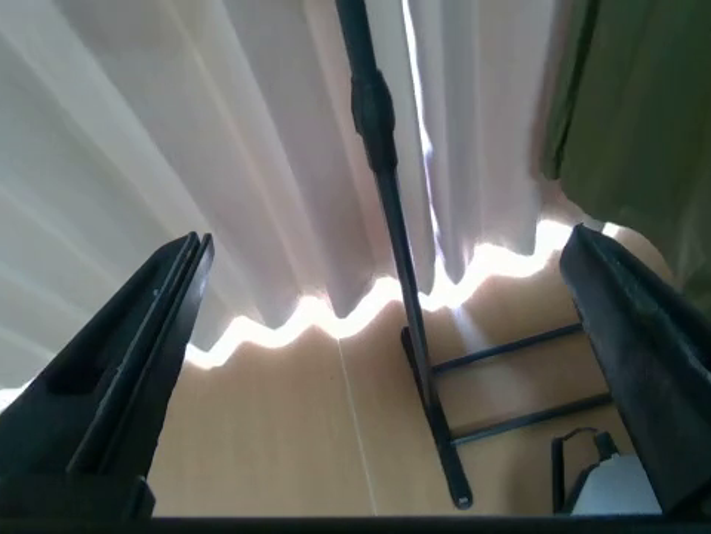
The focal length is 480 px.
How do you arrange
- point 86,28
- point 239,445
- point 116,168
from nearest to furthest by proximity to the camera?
point 86,28, point 116,168, point 239,445

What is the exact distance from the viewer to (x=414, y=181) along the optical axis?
853 millimetres

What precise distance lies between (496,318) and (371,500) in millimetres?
474

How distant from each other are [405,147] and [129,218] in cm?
52.8

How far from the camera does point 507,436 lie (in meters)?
0.94

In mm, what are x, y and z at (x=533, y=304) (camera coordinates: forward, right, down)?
(1082, 402, 85)

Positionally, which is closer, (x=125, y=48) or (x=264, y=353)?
(x=125, y=48)

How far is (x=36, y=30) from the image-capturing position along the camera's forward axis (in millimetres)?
600

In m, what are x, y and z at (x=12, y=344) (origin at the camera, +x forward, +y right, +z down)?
(1.031, -0.761, 0.173)

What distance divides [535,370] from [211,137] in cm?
78.3

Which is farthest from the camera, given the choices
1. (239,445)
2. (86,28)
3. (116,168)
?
(239,445)

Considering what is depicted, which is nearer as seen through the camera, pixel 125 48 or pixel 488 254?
pixel 125 48

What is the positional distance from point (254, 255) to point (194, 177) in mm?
247

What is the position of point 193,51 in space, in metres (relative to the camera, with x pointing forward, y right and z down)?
(0.650, -0.225, -0.298)

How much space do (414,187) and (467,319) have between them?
0.38 metres

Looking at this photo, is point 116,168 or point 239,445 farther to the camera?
point 239,445

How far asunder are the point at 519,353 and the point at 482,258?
232 millimetres

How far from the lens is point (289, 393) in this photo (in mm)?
1115

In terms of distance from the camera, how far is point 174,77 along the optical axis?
67.6cm

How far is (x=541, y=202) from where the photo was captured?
3.239 ft

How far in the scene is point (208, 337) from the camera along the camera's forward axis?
3.968 feet

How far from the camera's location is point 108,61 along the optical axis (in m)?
0.64

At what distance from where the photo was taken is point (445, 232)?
99.1 centimetres
